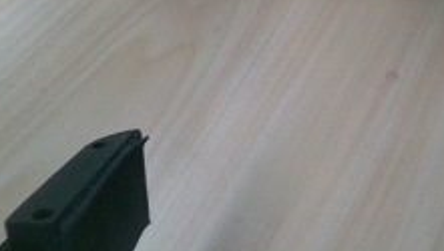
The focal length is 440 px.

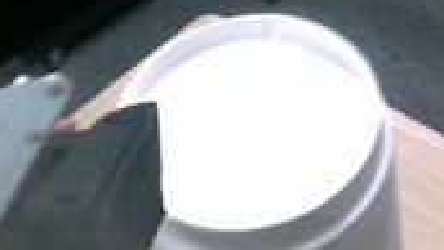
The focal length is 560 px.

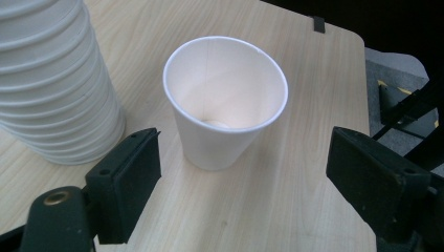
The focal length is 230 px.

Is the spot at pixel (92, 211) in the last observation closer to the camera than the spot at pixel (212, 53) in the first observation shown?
Yes.
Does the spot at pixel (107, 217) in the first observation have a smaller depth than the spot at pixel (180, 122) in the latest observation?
Yes.
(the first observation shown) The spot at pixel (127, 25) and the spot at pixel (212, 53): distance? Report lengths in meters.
0.041 m.
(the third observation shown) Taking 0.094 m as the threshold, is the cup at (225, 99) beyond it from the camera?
Yes.
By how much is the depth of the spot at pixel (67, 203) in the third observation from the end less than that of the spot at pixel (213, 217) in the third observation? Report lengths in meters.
0.143 m.
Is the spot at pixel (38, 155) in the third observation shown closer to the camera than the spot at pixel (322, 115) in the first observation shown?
No.
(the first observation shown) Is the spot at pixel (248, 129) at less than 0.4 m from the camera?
Yes.
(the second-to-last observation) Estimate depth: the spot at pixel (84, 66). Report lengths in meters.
1.687 m.
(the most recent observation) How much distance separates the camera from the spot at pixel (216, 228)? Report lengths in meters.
0.210 m.
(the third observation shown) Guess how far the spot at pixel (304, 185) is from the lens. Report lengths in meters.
0.246 m.
